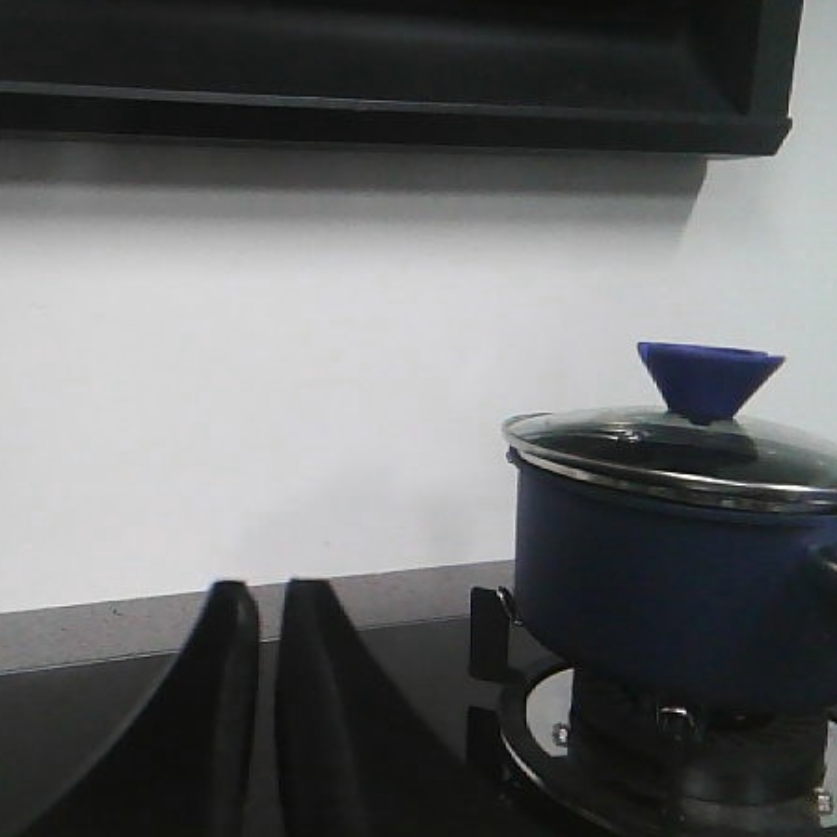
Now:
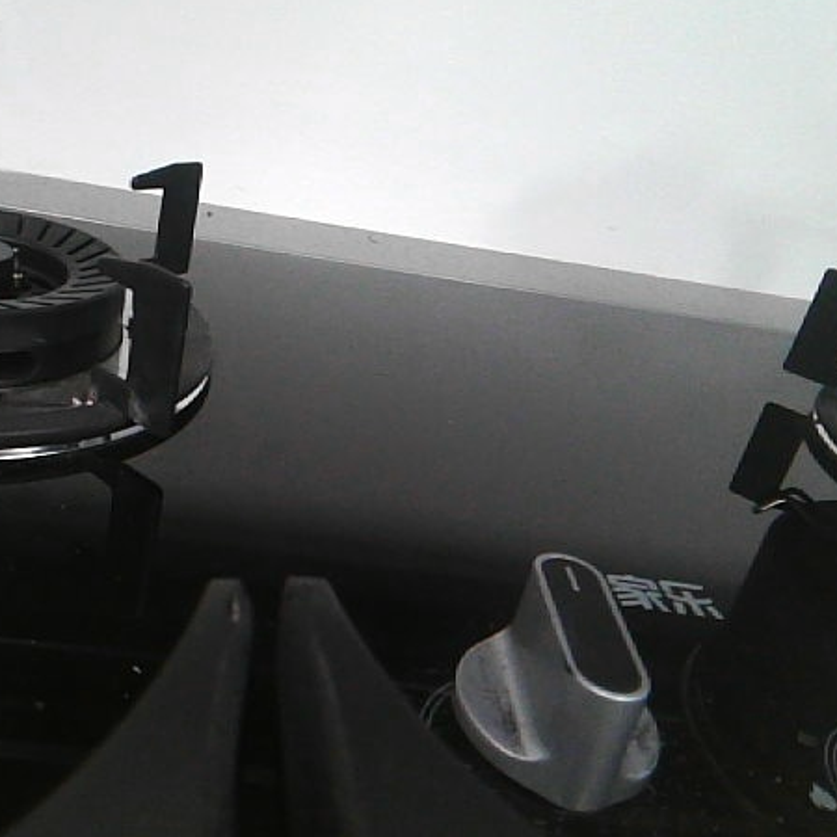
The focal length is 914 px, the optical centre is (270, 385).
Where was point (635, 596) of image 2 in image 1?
out of view
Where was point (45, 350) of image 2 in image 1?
out of view
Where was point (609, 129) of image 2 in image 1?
[298, 464]
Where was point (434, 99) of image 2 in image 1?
[144, 476]
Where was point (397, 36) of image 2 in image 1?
[97, 434]
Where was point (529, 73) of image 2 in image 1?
[218, 437]
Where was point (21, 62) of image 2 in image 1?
out of view
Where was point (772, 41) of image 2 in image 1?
[402, 371]
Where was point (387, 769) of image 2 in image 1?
on the gripper
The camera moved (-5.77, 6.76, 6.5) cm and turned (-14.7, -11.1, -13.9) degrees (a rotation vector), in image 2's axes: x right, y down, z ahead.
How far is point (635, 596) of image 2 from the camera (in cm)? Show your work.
Same point in image 1: out of view, so can't triangulate
Estimated depth ≈ 25.9 cm
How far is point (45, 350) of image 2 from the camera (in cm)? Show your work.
Same point in image 1: out of view, so can't triangulate
Estimated depth ≈ 29.4 cm
